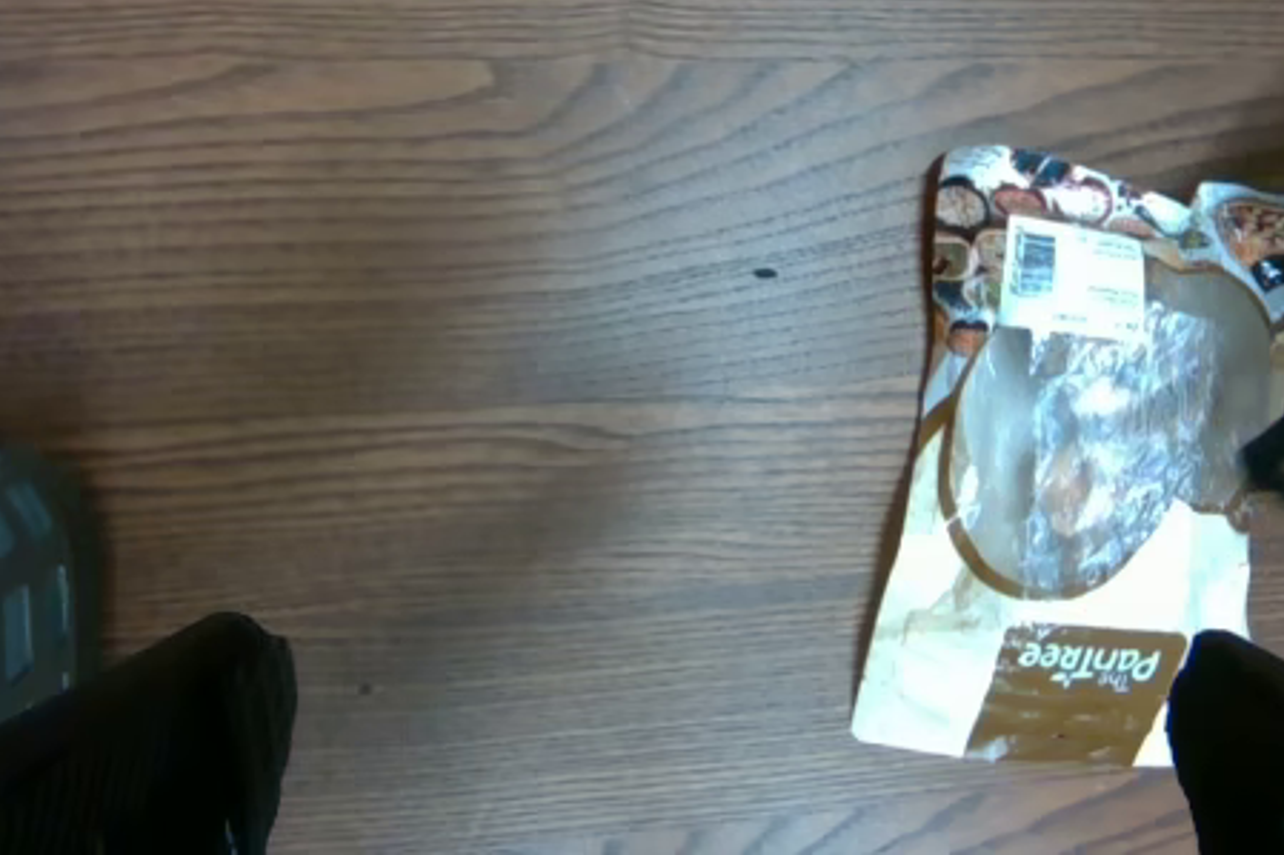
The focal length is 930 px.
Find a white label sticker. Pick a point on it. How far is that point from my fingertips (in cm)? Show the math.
Where the fingertips would meet: pixel (717, 672), depth ≈ 9.5 cm
White label sticker: pixel (1073, 287), depth ≈ 36.2 cm
Ahead = object depth − fingertip depth = 36.2 − 9.5 = 26.7 cm
Right of the fingertips ≈ 13.6 cm
Down from the fingertips ≈ -5.6 cm
Total distance = √(ahead² + right² + down²) = √(26.7² + 13.6² + (-5.6)²) = 30.5 cm
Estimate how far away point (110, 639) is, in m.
0.312
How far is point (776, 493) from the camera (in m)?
0.347
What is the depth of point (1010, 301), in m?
0.358
